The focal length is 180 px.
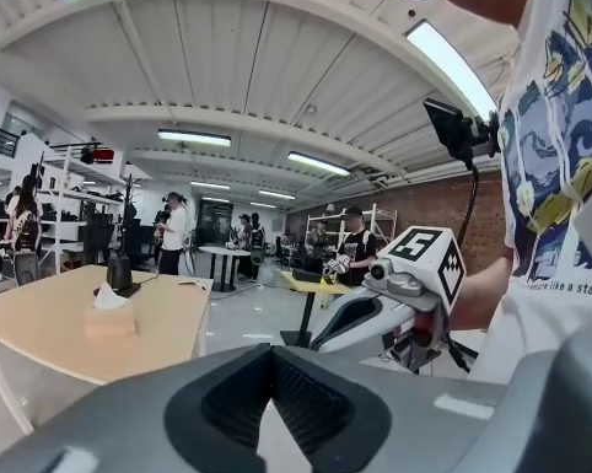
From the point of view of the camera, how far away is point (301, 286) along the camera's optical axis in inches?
62.93

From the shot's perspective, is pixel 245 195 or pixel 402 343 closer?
pixel 402 343

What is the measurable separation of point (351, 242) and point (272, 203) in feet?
12.50

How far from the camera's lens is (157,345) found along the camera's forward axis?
0.40 m

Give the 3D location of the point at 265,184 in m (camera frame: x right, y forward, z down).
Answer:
(-0.829, 5.145, -1.475)

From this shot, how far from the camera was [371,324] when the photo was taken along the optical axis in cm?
15.9

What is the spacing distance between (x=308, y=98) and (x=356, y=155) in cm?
134.5

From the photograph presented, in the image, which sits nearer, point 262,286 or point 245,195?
point 262,286

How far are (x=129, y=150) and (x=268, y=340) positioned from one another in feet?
16.32

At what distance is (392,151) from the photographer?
3009 mm

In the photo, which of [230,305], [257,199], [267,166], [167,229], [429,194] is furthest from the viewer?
[257,199]

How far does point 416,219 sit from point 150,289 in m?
3.83

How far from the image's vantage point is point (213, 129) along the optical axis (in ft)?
9.37

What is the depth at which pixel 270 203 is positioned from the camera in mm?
5327

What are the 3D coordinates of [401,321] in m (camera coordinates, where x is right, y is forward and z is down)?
(0.101, 0.155, 0.077)

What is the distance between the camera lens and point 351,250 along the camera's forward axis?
1857mm

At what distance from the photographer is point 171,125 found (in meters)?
2.61

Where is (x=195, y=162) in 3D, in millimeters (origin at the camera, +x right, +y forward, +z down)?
(-2360, 3968, -1846)

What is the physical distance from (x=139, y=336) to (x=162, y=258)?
2229 millimetres

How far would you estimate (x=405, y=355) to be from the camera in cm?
17.7

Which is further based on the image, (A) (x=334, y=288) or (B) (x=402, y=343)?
(A) (x=334, y=288)

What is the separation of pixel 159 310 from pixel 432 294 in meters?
0.87

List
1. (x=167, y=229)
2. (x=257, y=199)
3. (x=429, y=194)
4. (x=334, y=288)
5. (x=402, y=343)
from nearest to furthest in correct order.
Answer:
(x=402, y=343) → (x=334, y=288) → (x=167, y=229) → (x=429, y=194) → (x=257, y=199)
